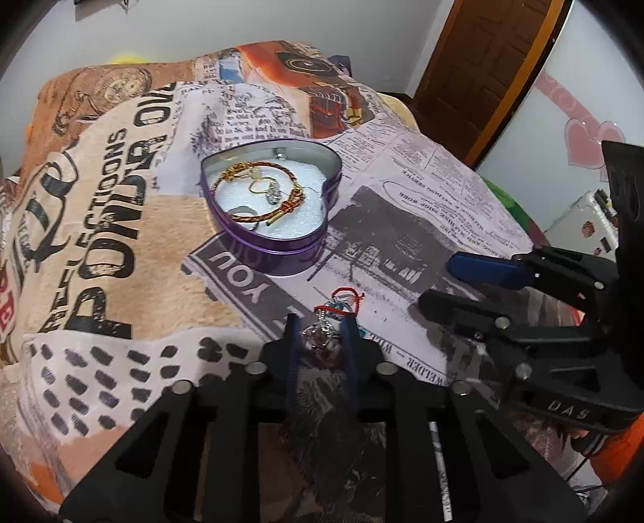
Depth-wise, which is further back, the spot at pixel <224, 352> or the spot at pixel <203, 122>?
I'd go with the spot at pixel <203, 122>.
What depth does the camera see the spot at pixel <241, 363> at?
About 10.2 centimeters.
Let me know whether the spot at pixel <346, 75> is farther from the camera than 20 centimeters. Write 1 for yes and 0 for no.
1
